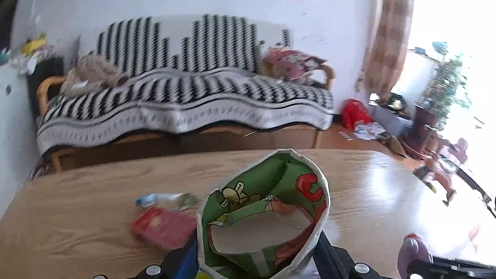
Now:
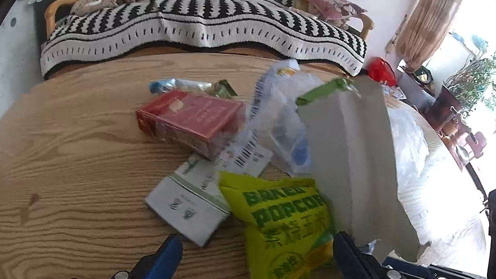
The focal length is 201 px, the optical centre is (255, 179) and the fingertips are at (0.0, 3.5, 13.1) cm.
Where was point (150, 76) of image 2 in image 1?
[135, 186]
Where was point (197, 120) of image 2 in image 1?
[170, 236]
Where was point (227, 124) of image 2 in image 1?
[188, 236]
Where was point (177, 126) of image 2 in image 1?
[157, 241]
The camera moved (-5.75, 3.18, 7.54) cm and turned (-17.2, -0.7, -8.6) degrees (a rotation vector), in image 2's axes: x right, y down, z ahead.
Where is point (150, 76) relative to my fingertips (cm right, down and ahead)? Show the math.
In image 1: (135, 186)
Lens distortion: too large to triangulate
Depth by eye ≈ 22.7 cm
Right of the camera ≈ -14.9 cm
Down from the camera ≈ -14.6 cm
Offset = (right, down, depth) - fingertips = (-14.9, -14.6, 22.7) - (0.0, 3.5, 13.1) = (-14.9, -18.1, 9.6) cm
Between the fingers? no
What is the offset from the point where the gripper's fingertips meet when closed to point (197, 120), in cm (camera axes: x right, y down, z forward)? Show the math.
In image 1: (170, 236)
Lens distortion: too large to triangulate
Depth by eye ≈ 15.4 cm
Right of the camera ≈ -4.8 cm
Down from the camera ≈ -4.8 cm
Offset = (right, down, depth) - fingertips = (-4.8, -4.8, 15.4) - (0.0, 3.5, 13.1) = (-4.8, -8.3, 2.3) cm
Between the fingers? no
